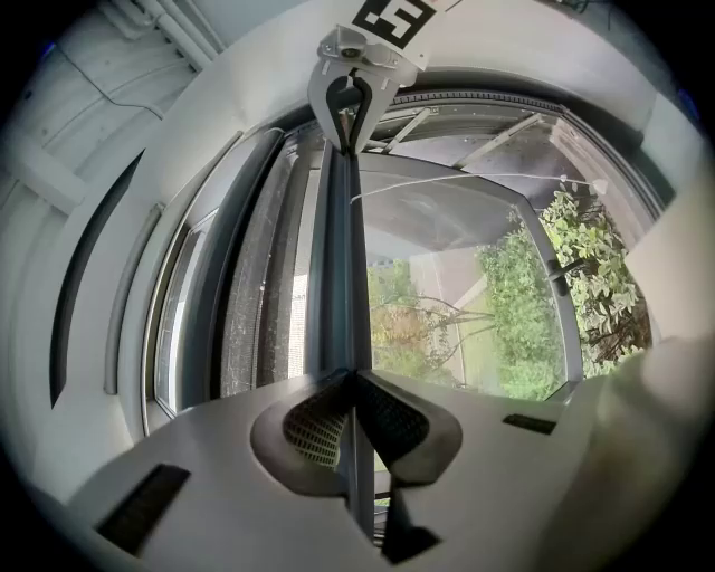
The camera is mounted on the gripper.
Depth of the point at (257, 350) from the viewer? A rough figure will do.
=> 19 centimeters
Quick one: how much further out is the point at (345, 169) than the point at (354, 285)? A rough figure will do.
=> 4 centimeters
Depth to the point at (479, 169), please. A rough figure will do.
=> 41 centimeters
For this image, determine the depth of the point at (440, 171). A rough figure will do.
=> 40 centimeters
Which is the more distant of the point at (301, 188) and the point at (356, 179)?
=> the point at (301, 188)
